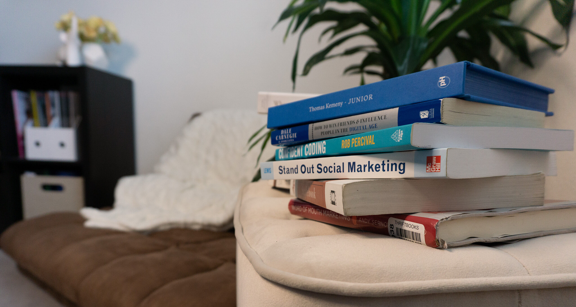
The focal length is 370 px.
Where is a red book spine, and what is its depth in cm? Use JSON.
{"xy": [373, 223], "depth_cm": 35.6}
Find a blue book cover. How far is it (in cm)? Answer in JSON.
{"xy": [415, 93], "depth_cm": 32.9}
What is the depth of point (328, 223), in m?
0.41
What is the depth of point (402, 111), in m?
0.34
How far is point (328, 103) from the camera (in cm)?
39.6
